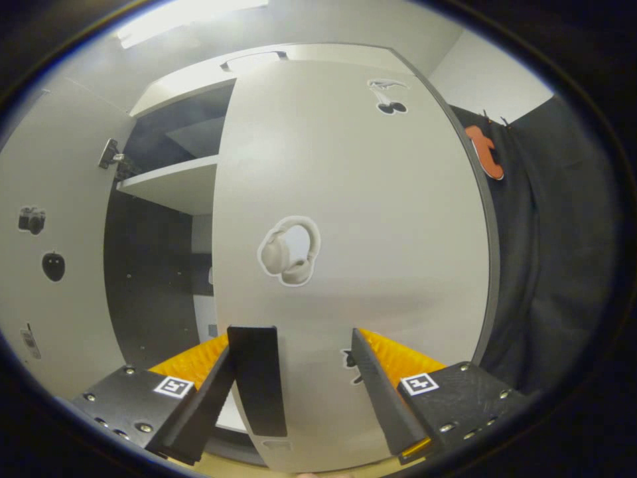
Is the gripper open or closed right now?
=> The gripper is open, with a gap between its two fingers.
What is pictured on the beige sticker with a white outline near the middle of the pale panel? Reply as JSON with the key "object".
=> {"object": "headphones"}
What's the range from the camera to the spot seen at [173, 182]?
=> 26.9 cm.
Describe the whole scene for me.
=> A two-fingered gripper is in front of a pale cabinet, seen through a wide, rounded lens. Stickers decorate the cabinet's doors, and an opening on the left shows its inside. Dark fabric hangs on the right, and a bright light is overhead.
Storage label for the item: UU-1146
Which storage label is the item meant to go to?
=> The item is meant to go to UU-1146.
